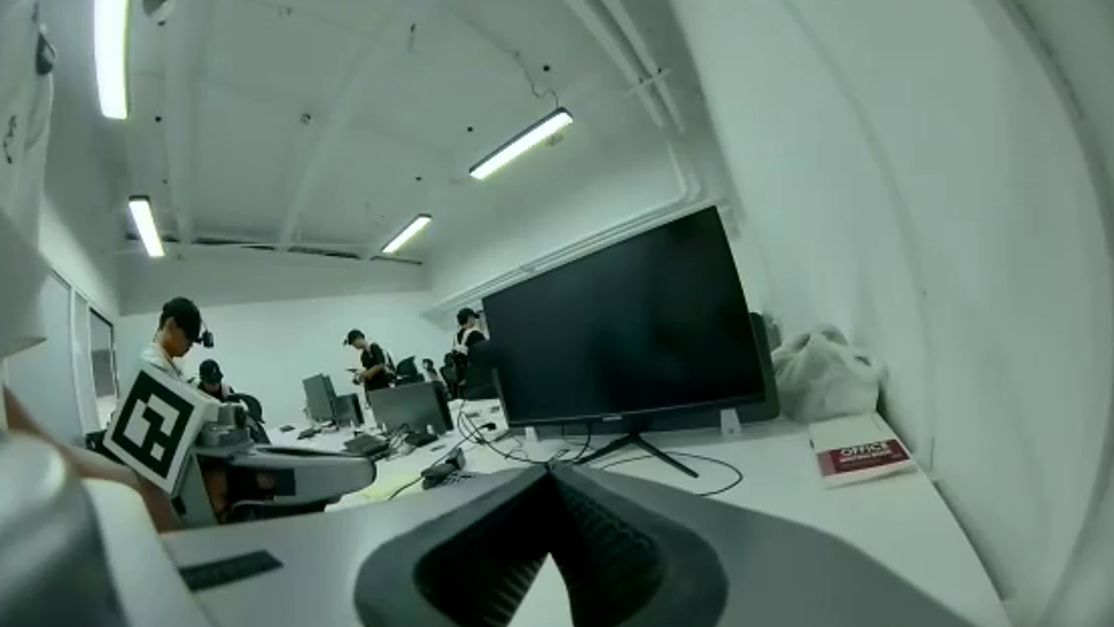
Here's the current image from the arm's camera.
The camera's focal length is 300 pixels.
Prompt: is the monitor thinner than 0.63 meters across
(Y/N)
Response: Y.

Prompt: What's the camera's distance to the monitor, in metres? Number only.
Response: 0.586

